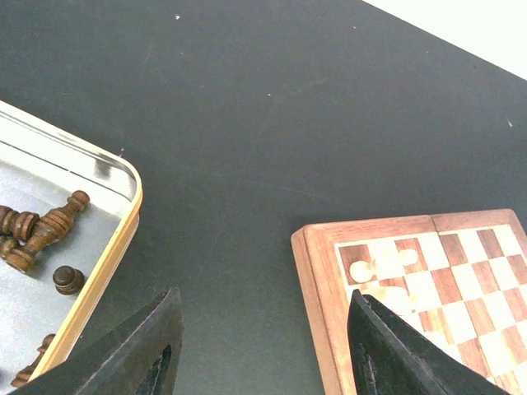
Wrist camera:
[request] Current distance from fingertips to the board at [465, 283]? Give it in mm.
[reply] 274 millimetres.
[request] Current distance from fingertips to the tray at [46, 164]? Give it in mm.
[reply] 201 millimetres.
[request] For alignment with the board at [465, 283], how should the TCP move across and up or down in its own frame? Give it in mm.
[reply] Right: 182 millimetres and down: 126 millimetres.
